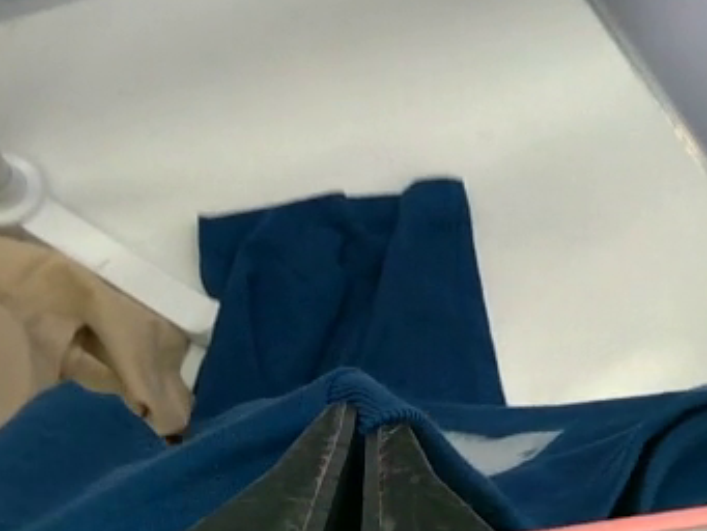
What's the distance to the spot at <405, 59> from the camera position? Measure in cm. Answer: Approx. 72.4 centimetres
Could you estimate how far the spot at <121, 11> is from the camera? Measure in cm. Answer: Approx. 69.0 centimetres
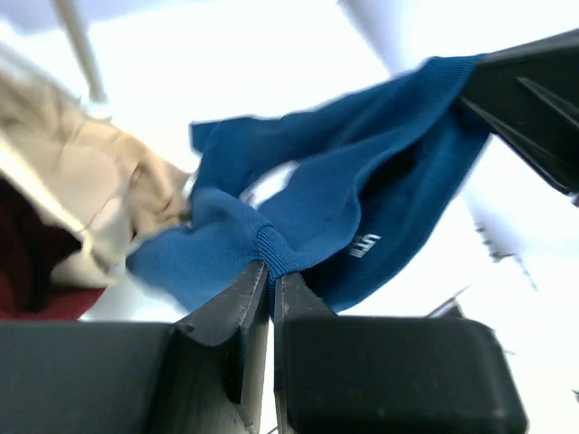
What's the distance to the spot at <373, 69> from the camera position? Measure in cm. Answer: Approx. 76.1 centimetres
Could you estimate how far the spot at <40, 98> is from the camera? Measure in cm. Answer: Approx. 48.8 centimetres
